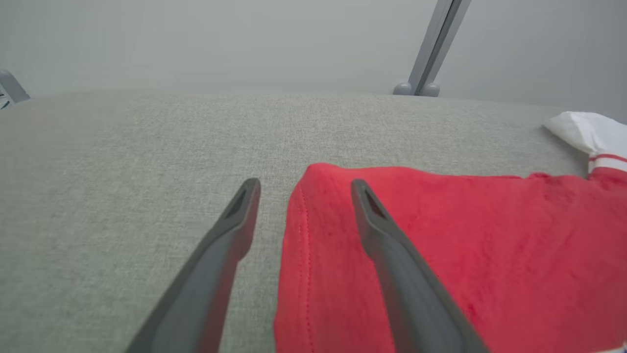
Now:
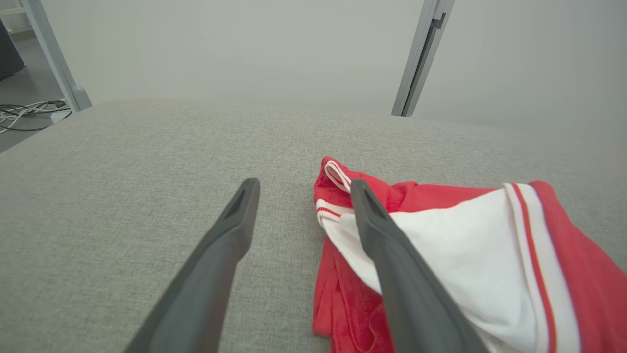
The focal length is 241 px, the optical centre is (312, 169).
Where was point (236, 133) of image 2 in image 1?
[203, 169]
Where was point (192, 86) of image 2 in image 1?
[148, 57]
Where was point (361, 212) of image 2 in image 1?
on the gripper
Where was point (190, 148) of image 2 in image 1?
[119, 222]
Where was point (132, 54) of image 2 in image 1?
[60, 19]
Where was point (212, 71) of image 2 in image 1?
[172, 36]
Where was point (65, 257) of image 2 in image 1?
out of view
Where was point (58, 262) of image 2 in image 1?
out of view
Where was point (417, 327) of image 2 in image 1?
on the gripper
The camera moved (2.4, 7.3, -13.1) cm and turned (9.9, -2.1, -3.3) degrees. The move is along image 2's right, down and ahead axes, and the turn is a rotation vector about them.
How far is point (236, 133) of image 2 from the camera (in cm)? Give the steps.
Same point in image 1: (203, 169)
Lens distortion: small
With the camera's turn undone = (203, 169) rotated by (-9.9, 2.1, 3.3) degrees = (211, 205)
Parallax in y = 205 − 133 = 72 px
Pixels from centre = 205 − 169 = 36 px
Depth = (focal length × move down − pixels from centre × move ahead) ÷ parallax = (241 × 7.3 − 36 × (-13.1)) ÷ 72 = (1759.3 − (-471.6)) ÷ 72 = 2230.9 ÷ 72 = 31.0 cm
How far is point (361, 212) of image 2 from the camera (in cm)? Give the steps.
Same point in image 1: it moves with the camera, so can't triangulate
Depth ≈ 8.7 cm
